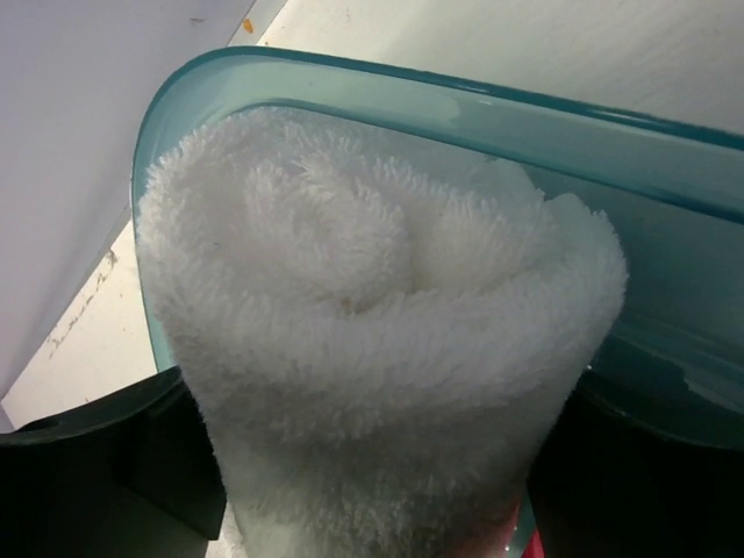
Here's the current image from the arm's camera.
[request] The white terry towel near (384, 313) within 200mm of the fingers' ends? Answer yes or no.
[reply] yes
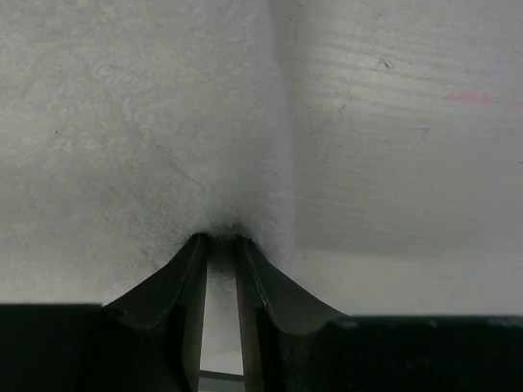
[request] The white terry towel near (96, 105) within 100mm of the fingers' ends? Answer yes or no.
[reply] yes
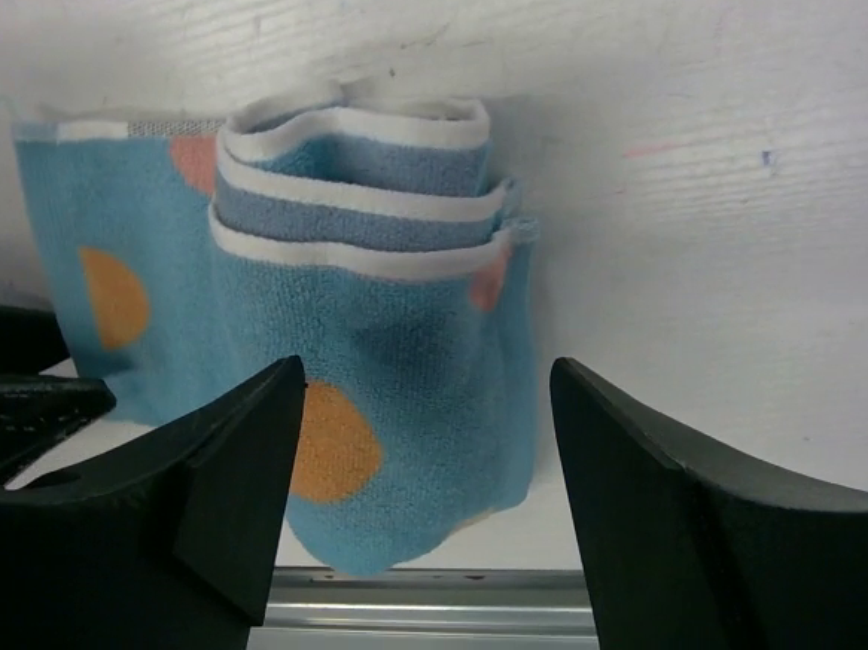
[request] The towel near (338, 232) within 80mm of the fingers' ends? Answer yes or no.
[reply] yes
